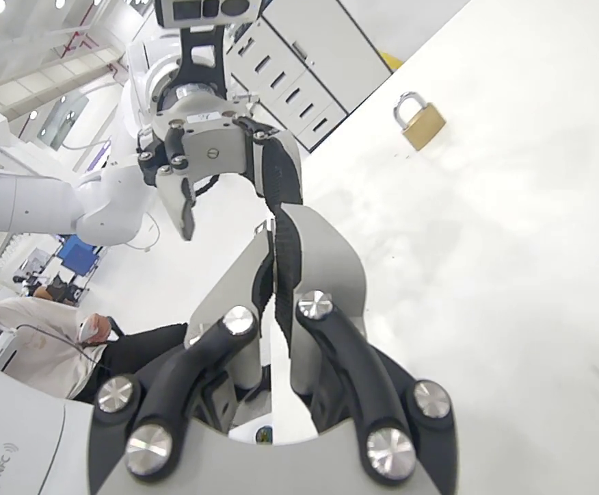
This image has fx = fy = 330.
[INFO] depth to the white drawer cabinet at (297, 81): 207.2 centimeters
[INFO] the lock at (423, 122) distance to camera: 38.4 centimeters
[INFO] the point at (243, 324) range from camera: 8.3 centimeters
[INFO] deeper of the point at (204, 168) and the point at (373, 328): The point at (373, 328)
